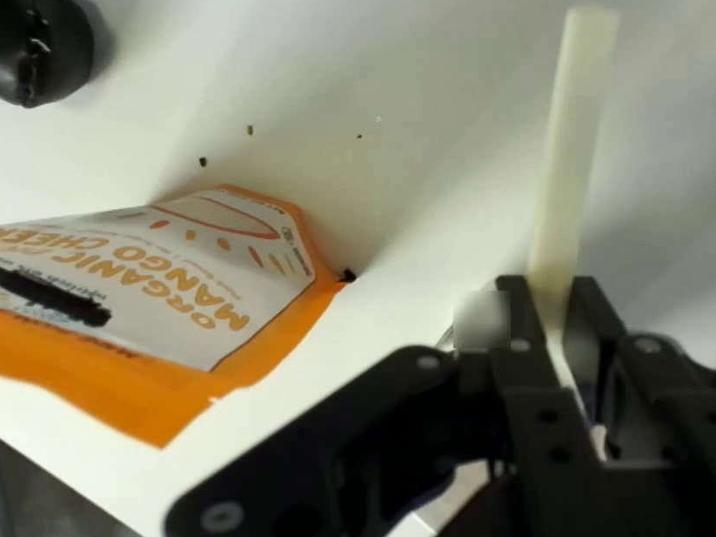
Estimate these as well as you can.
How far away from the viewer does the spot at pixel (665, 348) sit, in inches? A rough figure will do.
5 inches from the camera.

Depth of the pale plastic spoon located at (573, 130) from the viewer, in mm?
141 millimeters.

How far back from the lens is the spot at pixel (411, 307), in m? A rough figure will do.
Roughly 0.33 meters.

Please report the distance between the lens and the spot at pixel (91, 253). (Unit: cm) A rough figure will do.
About 21 centimeters from the camera.

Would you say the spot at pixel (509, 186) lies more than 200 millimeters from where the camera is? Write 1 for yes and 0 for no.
1

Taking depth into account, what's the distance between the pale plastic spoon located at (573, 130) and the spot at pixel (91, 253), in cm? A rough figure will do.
Approximately 16 centimeters.

